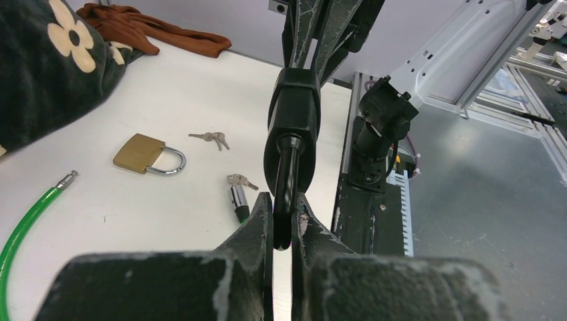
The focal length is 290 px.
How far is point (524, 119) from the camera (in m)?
0.799
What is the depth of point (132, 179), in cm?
43.5
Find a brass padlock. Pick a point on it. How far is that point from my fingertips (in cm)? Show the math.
Where the fingertips would meet: pixel (284, 197), depth ≈ 14.9 cm
Brass padlock: pixel (136, 156), depth ≈ 44.8 cm
Ahead = object depth - fingertip depth = 44.8 - 14.9 = 29.9 cm
Right of the fingertips ≈ -23.4 cm
Down from the fingertips ≈ -2.6 cm
Straight-line distance = sqrt(ahead^2 + right^2 + down^2) = sqrt(29.9^2 + (-23.4)^2 + (-2.6)^2) = 38.1 cm
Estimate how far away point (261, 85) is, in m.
0.661
